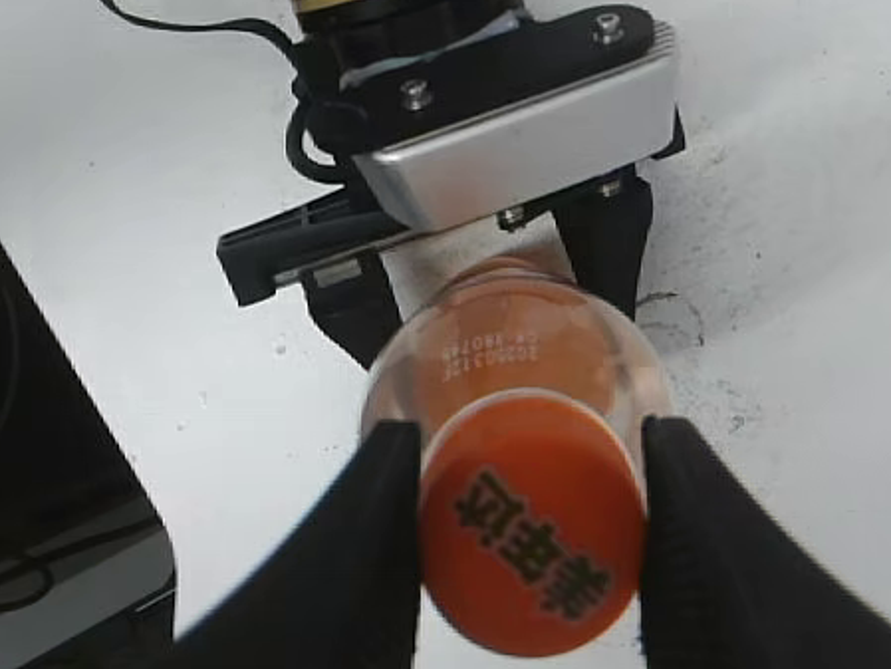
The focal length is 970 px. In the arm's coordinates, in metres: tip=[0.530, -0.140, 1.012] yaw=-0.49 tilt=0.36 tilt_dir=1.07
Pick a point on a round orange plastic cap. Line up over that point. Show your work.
Round orange plastic cap: pixel (534, 533)
Going straight down, the gripper lands at: (534, 502)
Offset right in the image: about 0.000 m
Offset up in the image: about -0.001 m
Image right, in the arm's axes = (cos(yaw), sin(yaw)) = (cos(-0.49), sin(-0.49)) = (0.882, -0.471)
Image up, in the arm's axes = (-sin(yaw), cos(yaw)) = (0.471, 0.882)
Move = offset right * image right + offset up * image up = 0.000 * (0.882, -0.471) + (-0.001) * (0.471, 0.882) = (0.000, -0.001) m
New position = tip + move = (0.530, -0.140) + (0.000, -0.001) = (0.530, -0.141) m
Distance to move = sqrt(0.000^2 + (-0.001)^2) = 0.001 m
Already lined up (within 0.02 m)? 0.001 < 0.02, so yes
